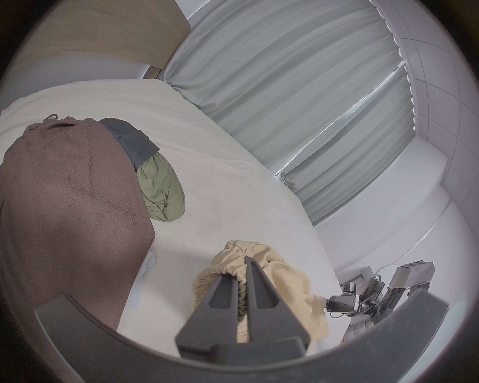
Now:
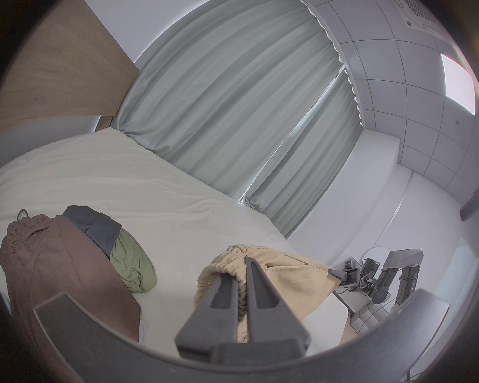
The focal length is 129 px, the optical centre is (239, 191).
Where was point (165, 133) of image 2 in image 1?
[212, 90]
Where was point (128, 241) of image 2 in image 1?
[163, 163]
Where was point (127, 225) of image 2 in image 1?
[164, 153]
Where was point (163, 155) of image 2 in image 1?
[207, 113]
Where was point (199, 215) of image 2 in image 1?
[237, 170]
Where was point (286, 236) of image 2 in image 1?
[313, 223]
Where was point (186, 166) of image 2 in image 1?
[228, 127]
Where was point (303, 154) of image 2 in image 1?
[351, 142]
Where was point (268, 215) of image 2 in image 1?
[300, 197]
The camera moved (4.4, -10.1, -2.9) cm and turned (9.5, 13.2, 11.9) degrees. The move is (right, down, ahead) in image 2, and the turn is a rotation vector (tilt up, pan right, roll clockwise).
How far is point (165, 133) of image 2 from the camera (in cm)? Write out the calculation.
Same point in image 1: (212, 90)
Lens distortion: too large to triangulate
Estimated depth ~ 89.2 cm
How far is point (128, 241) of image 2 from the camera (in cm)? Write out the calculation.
Same point in image 1: (163, 163)
Lens distortion: too large to triangulate
Estimated depth ~ 23.7 cm
